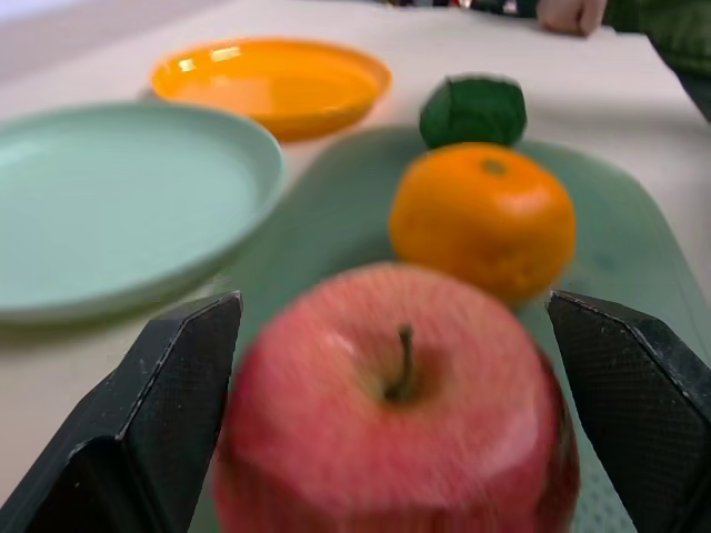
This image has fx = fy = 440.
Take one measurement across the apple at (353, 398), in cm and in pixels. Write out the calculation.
Actual size ≈ 6.2 cm
Edges: (230, 398), (563, 398)
Size in pixels = 563 - 230 = 333 px
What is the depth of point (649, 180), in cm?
27.4
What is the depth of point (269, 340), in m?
0.087
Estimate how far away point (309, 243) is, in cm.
21.5
